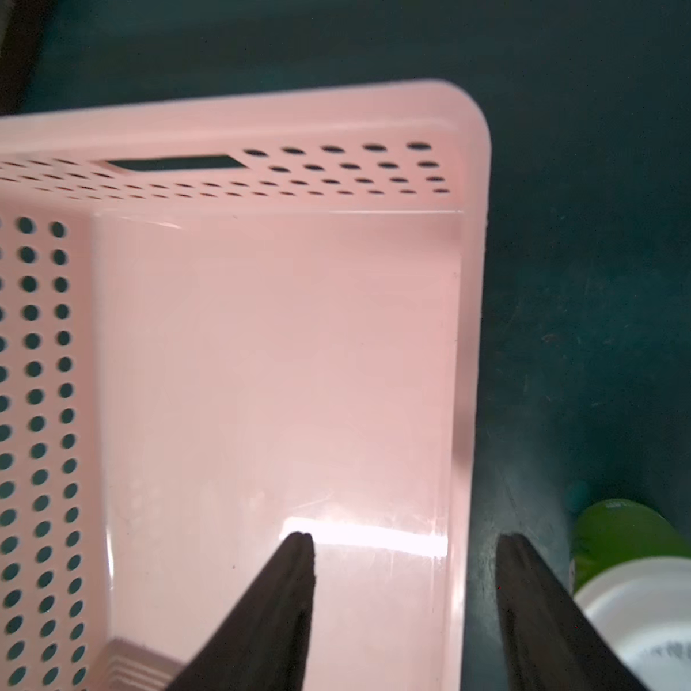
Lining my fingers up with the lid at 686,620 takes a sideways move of 7.8 centimeters right.
